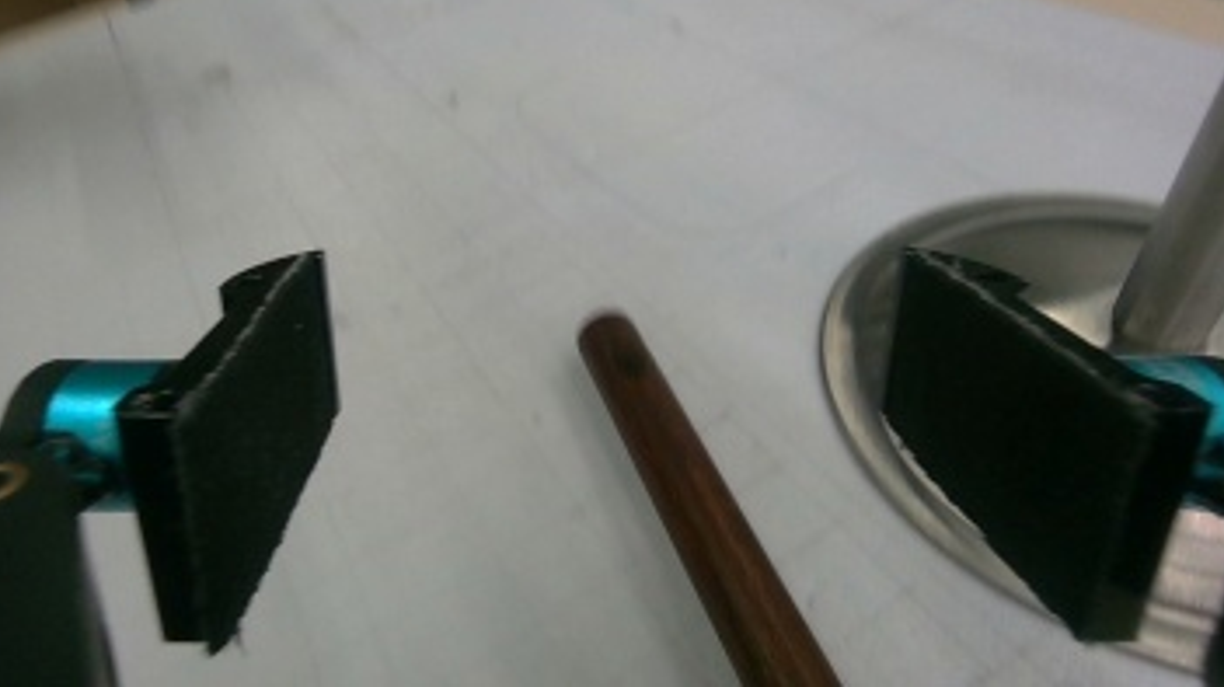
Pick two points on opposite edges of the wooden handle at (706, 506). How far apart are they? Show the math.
True size ≈ 1.7 cm
Edge pixels: (666, 530), (729, 493)
Apparent size = √((729 − 666)² + (530 − 493)²) = 73 px
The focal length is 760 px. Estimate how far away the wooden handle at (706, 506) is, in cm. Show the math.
Distance from the camera = focal length × true size ÷ apparent size = 760 × 1.7 ÷ 73 = 17.7 cm
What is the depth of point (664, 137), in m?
0.307
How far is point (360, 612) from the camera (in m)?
0.178
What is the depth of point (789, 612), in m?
0.152
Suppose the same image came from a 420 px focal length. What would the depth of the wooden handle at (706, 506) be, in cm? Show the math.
Distance from the camera = focal length × true size ÷ apparent size = 420 × 1.7 ÷ 73 = 9.8 cm
